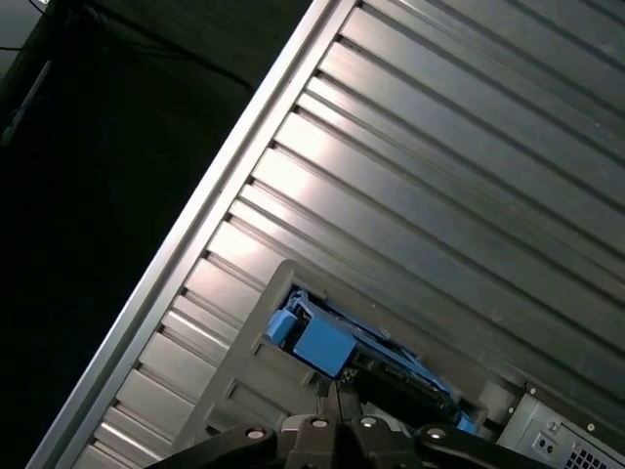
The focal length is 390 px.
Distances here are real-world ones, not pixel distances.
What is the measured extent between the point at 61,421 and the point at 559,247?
0.483 metres

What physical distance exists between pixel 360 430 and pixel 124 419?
318 millimetres

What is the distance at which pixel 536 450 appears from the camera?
1.039 feet

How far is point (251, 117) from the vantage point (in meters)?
0.355

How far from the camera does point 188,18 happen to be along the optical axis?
113.6 cm

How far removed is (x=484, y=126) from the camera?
35.9 centimetres

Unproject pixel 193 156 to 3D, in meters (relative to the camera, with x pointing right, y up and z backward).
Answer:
(-0.344, 0.237, -1.117)

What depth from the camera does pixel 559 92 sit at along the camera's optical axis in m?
0.361

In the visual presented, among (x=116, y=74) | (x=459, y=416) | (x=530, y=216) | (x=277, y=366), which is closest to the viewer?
(x=459, y=416)

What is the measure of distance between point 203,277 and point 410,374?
21.0 cm

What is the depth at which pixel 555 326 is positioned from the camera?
35.6 cm

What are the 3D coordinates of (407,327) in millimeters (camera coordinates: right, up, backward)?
(87, -82, -354)

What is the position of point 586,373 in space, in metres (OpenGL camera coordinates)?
(0.255, -0.126, -0.355)

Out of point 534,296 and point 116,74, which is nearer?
point 534,296

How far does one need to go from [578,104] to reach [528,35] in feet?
0.262

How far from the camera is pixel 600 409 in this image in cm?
35.5

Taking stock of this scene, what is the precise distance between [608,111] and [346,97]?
0.818 feet

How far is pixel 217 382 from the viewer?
0.341m

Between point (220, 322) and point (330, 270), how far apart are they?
0.111 meters

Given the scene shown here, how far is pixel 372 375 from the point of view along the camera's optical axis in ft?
0.655

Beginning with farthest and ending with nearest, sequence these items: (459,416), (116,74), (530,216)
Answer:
(116,74)
(530,216)
(459,416)

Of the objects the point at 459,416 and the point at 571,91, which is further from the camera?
the point at 571,91
